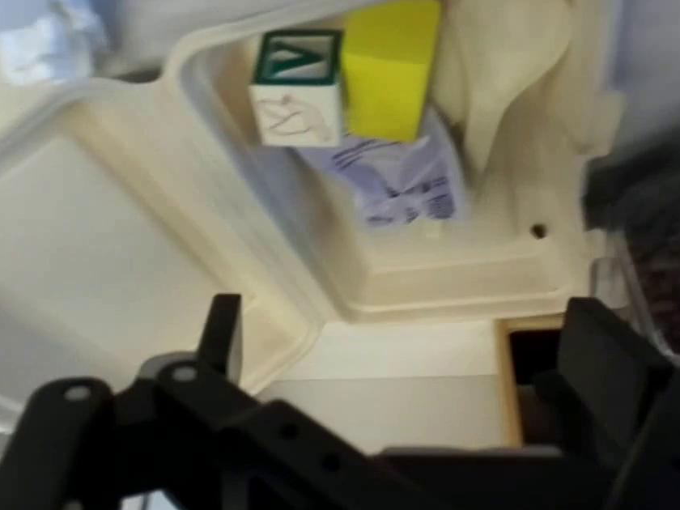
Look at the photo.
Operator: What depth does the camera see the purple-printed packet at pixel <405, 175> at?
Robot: Its depth is about 10.6 in.
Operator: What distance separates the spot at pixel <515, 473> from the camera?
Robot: Estimated at 3.7 in.
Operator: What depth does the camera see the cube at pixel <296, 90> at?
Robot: That's 8.0 in.
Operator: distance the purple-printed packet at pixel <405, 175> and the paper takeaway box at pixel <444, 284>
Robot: 4.2 in or so.
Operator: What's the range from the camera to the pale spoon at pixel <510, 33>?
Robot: It's roughly 7.8 in from the lens.
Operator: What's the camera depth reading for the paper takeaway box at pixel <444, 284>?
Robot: It's 14.0 in away.
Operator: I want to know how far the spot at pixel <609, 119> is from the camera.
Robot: That's 8.2 in.
